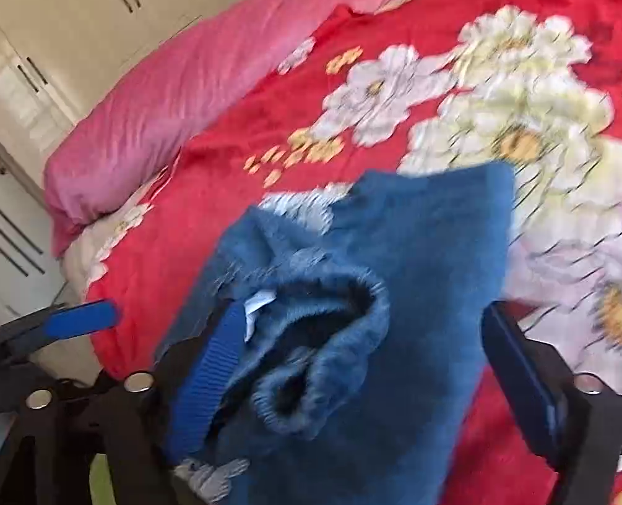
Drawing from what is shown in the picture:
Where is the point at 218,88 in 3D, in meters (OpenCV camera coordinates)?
(-0.178, -0.295, 0.639)

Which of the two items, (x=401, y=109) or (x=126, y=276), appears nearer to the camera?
(x=401, y=109)

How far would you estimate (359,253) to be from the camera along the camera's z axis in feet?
0.68

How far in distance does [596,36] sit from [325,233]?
303 millimetres

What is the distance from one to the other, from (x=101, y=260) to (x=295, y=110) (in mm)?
344

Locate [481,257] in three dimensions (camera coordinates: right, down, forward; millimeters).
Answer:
(76, 3, 160)

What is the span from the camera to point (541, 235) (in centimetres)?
16.5

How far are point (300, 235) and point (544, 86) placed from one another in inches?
8.54

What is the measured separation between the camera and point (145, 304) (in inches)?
14.94

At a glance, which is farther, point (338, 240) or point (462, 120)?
point (462, 120)

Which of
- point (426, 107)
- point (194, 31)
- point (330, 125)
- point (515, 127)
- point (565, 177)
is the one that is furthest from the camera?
point (194, 31)

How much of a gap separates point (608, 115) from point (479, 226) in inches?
5.58

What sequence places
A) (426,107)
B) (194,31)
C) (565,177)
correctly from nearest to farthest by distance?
(565,177), (426,107), (194,31)

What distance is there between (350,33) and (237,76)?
22.1 centimetres

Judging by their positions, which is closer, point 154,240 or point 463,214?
point 463,214

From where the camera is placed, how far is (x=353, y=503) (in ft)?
0.45

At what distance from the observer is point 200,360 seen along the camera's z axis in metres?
0.09

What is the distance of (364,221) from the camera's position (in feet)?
0.70

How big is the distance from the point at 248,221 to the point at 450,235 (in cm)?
13.0

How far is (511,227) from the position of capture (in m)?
0.18

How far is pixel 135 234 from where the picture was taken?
0.50m

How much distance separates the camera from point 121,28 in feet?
6.12

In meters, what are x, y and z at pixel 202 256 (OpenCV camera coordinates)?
(-0.107, 0.006, 0.364)
